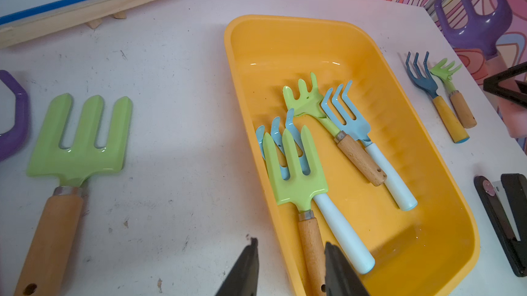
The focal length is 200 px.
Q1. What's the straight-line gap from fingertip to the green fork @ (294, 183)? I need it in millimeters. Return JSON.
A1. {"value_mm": 154}

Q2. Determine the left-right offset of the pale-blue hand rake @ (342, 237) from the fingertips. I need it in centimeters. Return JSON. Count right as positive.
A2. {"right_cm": 6.2}

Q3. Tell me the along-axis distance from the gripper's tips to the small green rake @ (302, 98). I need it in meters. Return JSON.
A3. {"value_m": 0.244}

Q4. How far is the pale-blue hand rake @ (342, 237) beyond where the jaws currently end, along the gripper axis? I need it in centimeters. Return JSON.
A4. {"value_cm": 10.6}

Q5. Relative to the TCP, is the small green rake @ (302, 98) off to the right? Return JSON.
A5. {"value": true}

